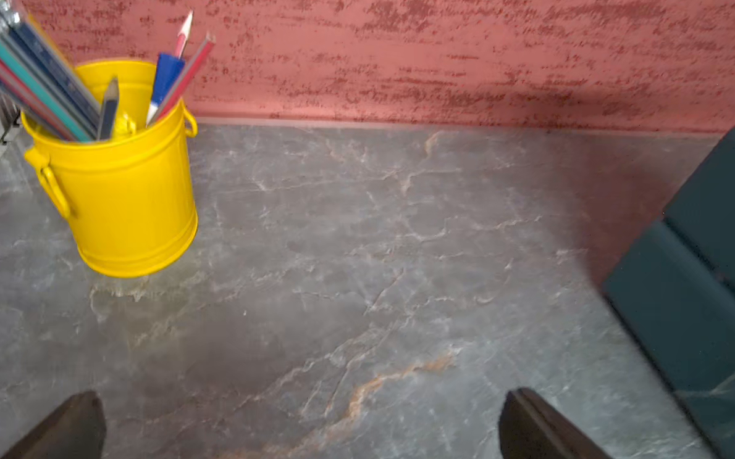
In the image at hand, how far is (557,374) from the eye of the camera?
1.016 ft

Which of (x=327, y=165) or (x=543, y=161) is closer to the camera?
(x=327, y=165)

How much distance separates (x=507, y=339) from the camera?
31.9cm

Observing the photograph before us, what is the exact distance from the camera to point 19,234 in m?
0.287

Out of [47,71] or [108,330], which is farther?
[108,330]

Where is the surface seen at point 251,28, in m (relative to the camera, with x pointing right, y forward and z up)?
(-0.119, 0.392, 0.193)

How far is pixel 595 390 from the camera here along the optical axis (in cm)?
30.9

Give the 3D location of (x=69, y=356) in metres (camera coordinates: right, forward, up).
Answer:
(-0.187, 0.244, -0.075)

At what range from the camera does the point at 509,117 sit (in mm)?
532

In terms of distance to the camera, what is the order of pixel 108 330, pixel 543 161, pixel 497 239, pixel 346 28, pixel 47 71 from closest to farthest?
pixel 47 71
pixel 108 330
pixel 497 239
pixel 346 28
pixel 543 161

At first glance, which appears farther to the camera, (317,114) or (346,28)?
(317,114)

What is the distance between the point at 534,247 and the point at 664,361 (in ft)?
0.350

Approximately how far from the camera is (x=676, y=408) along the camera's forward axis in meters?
0.313

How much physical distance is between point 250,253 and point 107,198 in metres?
0.115

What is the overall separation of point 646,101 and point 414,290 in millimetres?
424

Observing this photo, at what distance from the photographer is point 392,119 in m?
0.504

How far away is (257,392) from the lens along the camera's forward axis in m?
0.258

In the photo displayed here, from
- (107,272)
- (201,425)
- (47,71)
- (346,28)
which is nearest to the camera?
(47,71)

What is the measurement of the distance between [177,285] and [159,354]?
0.049 meters

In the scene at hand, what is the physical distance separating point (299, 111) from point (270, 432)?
0.328m

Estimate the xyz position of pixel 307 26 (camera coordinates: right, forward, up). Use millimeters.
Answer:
(-62, 403, 196)

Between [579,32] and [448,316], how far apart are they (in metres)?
0.340

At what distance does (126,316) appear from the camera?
26.8 centimetres
